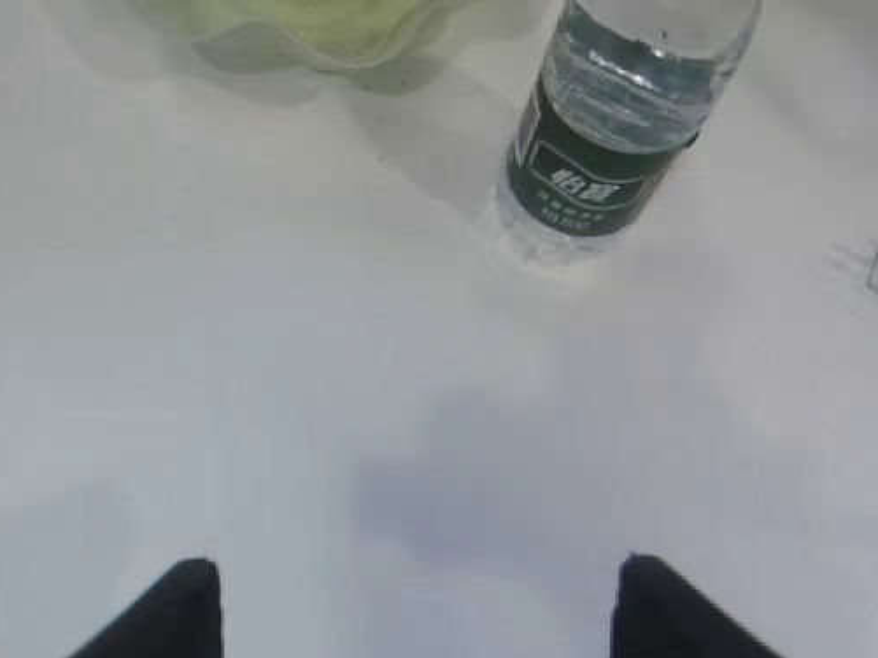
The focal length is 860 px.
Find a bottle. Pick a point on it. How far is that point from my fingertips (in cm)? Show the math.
Where the fingertips would meet: at (418, 620), depth: about 12.0 cm
Bottle: at (637, 71), depth: about 26.5 cm
Ahead = object depth - fingertip depth = 26.5 - 12.0 = 14.5 cm
Right of the fingertips: about 6.9 cm
Down from the fingertips: about -13.0 cm
Total distance = sqrt(ahead^2 + right^2 + down^2) = sqrt(14.5^2 + 6.9^2 + (-13.0)^2) = 20.7 cm
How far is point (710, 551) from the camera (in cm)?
32.5
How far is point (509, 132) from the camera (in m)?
0.381
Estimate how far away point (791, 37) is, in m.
0.421
